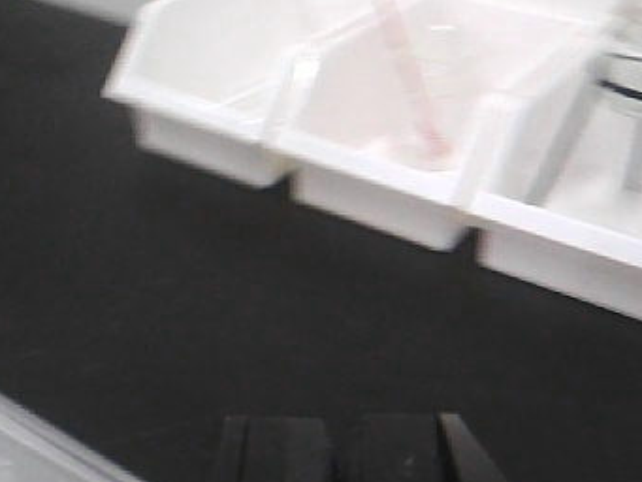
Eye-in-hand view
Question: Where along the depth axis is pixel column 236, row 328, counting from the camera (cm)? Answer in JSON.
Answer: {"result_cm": 58.5}

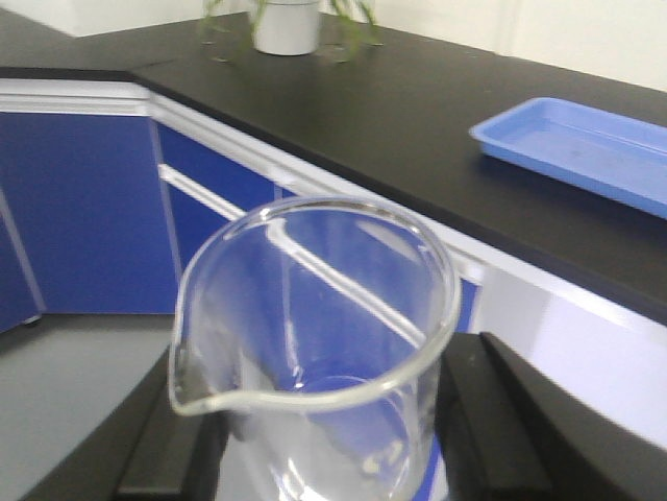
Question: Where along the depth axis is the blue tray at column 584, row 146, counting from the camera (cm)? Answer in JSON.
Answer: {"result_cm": 80.1}

